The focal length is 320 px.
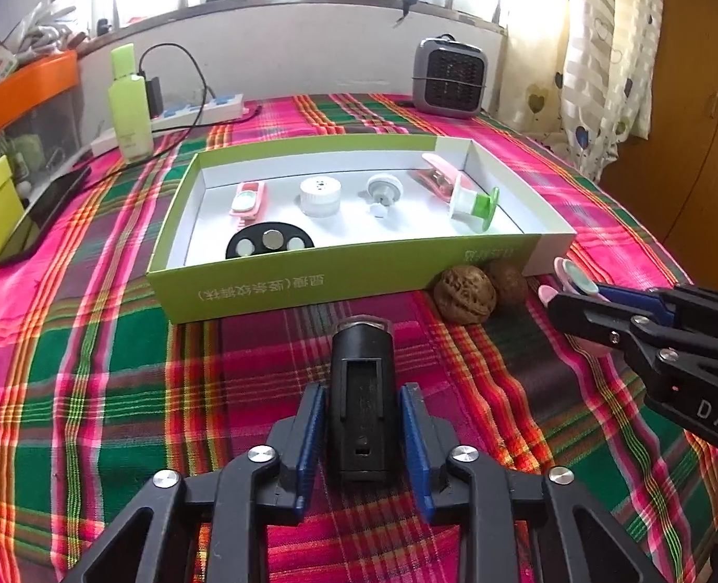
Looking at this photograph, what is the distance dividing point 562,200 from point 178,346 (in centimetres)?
35.0

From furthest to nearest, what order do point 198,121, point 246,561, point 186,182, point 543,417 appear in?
1. point 198,121
2. point 186,182
3. point 543,417
4. point 246,561

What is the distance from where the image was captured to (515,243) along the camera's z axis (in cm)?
16.0

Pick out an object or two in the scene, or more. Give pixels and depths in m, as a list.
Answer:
- black disc (269, 241): 0.150 m
- grey heater (448, 79): 0.403 m
- green bottle (128, 106): 0.254 m

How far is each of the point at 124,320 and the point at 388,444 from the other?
0.504 feet

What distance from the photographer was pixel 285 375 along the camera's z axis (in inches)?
5.23

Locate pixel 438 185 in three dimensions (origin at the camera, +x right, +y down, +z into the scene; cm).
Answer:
(6.4, -8.6, 24.4)

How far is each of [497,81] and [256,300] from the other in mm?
831

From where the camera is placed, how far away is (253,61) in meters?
0.48

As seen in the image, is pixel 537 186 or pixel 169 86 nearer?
pixel 537 186

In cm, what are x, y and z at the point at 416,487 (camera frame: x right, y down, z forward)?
(1.5, 5.2, 7.3)

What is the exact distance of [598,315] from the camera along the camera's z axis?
0.11 meters

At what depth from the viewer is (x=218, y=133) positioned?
1.135 ft

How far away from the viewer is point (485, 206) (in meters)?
0.20

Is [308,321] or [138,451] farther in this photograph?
[308,321]

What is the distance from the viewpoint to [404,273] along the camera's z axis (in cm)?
15.8

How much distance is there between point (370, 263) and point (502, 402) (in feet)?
0.29

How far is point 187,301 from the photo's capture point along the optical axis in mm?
136
